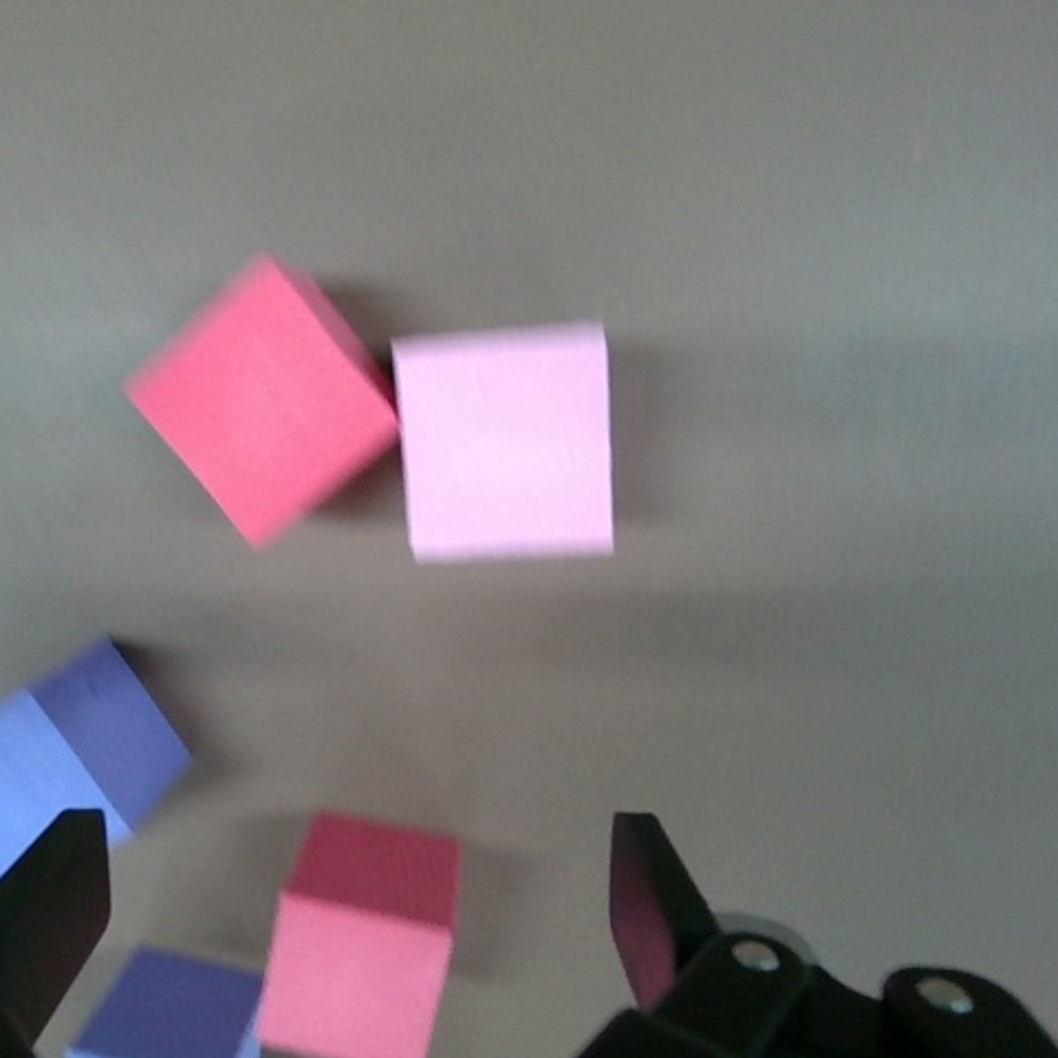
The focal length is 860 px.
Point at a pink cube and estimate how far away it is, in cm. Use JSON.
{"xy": [505, 408], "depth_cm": 24.8}
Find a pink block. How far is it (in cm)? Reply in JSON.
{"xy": [265, 395], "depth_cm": 25.3}
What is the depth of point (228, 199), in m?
0.301
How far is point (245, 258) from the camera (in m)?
0.305
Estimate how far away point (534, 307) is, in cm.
29.8
